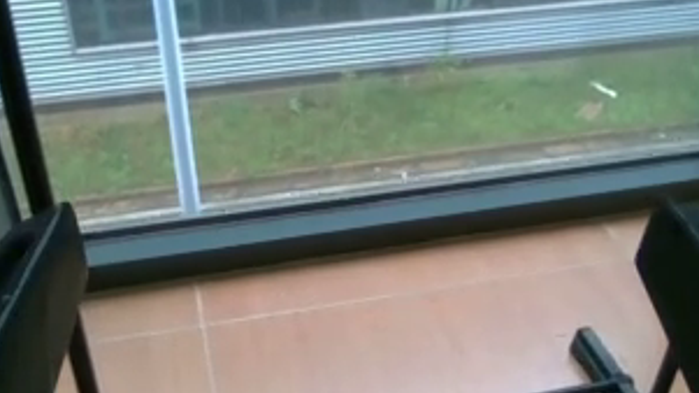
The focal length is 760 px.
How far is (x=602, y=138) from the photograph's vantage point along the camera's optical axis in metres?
1.548

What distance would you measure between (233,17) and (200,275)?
0.440 meters

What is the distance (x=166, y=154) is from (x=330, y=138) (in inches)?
11.60

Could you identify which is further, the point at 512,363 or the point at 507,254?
the point at 507,254

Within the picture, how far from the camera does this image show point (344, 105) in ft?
4.502

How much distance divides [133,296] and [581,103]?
917mm

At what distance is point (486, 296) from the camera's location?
129.7 cm

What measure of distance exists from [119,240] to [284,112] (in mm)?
364

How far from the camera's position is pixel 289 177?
1391mm

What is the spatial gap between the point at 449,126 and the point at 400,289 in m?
0.333

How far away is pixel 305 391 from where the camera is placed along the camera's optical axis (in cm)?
110.4

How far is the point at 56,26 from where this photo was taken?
3.927 feet

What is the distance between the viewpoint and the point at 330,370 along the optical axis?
114.1cm

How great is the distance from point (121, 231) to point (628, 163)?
1.004m

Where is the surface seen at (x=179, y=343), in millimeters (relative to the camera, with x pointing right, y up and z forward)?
(-274, -233, 1191)

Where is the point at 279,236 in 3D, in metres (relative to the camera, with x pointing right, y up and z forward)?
(-0.125, -0.068, 1.318)

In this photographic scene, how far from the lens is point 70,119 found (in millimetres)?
1249

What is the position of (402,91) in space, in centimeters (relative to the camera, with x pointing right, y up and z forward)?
(9.2, 18.8, 139.3)

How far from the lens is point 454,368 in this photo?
1155 millimetres
